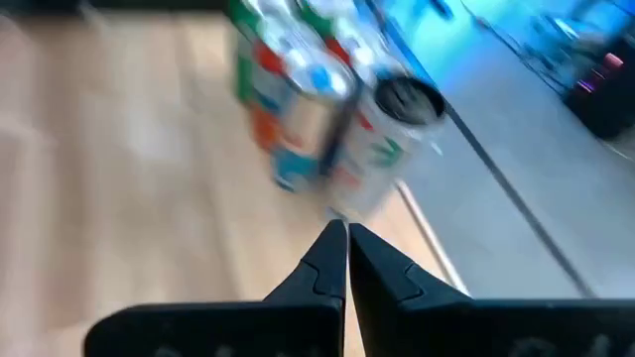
- How far away does the point at x=490, y=230 sit from the point where this was shot? Roughly is fine.
- Estimated at 1.5 m.
- depth of the point at x=454, y=72
Roughly is fine.
- Roughly 2.2 m from the viewpoint.
- What is the depth value of the point at x=418, y=140? Roughly is fine.
- Roughly 0.2 m.
- From where this photo was taken, how far away is the point at x=484, y=97? Roughly is fine.
- It's roughly 2.1 m from the lens.
